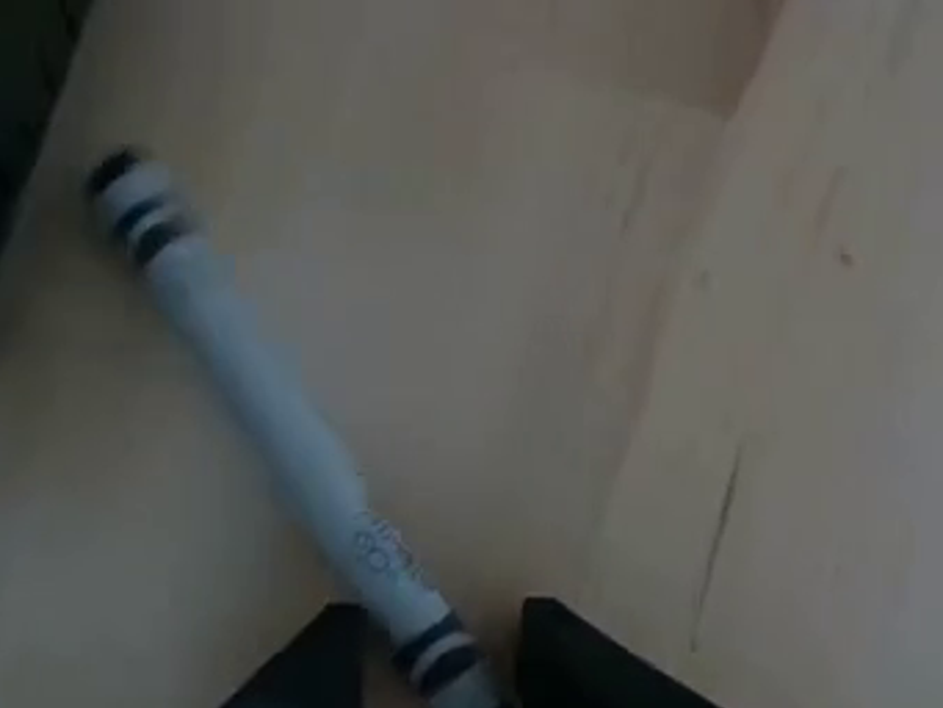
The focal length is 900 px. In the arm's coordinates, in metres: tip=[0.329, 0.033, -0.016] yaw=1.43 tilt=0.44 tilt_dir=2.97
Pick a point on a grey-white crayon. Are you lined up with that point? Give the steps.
Grey-white crayon: at (441, 662)
Spot straight below the gripper: (442, 643)
Offset right in the image: about -0.001 m
Offset up in the image: about -0.001 m
Image right, in the arm's axes = (cos(yaw), sin(yaw)) = (cos(1.43), sin(1.43)) = (0.140, 0.990)
Image up, in the arm's axes = (-sin(yaw), cos(yaw)) = (-0.990, 0.140)
Move = offset right * image right + offset up * image up = -0.001 * (0.140, 0.990) + (-0.001) * (-0.990, 0.140) = (0.001, -0.001) m
Goal = tip + move = (0.329, 0.033) + (0.001, -0.001) = (0.330, 0.032) m
Length of the move = sqrt(0.001^2 + (-0.001)^2) = 0.001 m
Lined up (within 0.02 m)? 0.001 < 0.02, so yes
